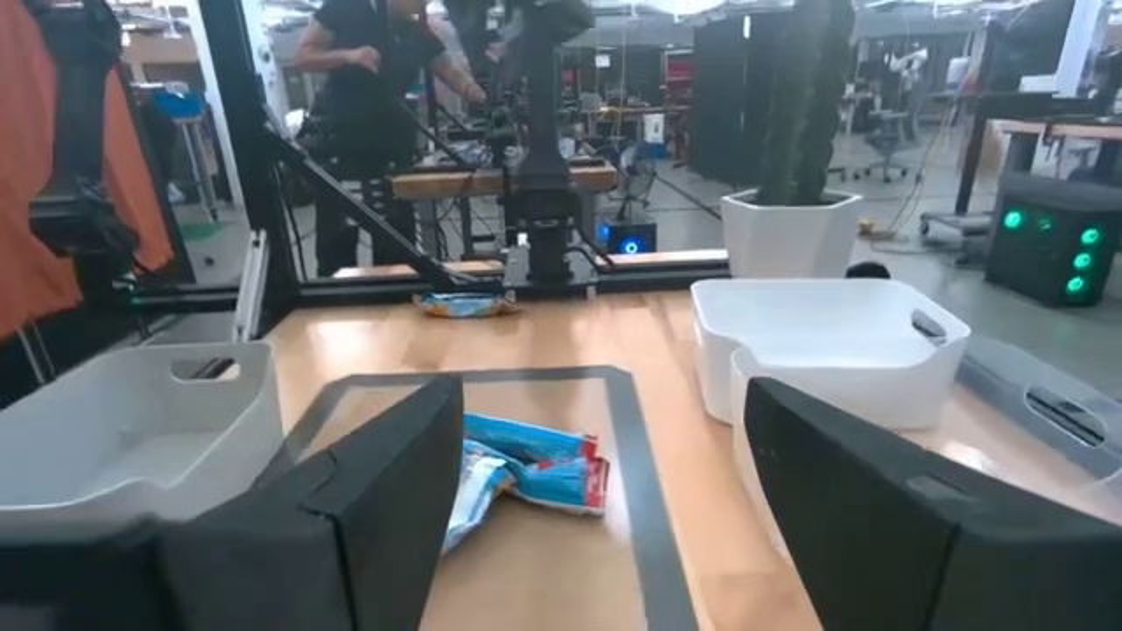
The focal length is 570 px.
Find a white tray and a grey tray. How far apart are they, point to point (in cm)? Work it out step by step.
White tray: at (824, 342), depth ≈ 54.7 cm
Grey tray: at (123, 421), depth ≈ 45.4 cm
Difference in the image plane ≈ 61.2 cm
Depth difference = 54.7 - 45.4 = 9.3 cm
Distance = √(difference in the image plane² + depth difference²) = √(61.2² + 9.3²) = 61.9 cm
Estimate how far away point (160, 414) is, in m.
0.471
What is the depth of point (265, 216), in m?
0.742
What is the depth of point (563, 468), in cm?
37.6
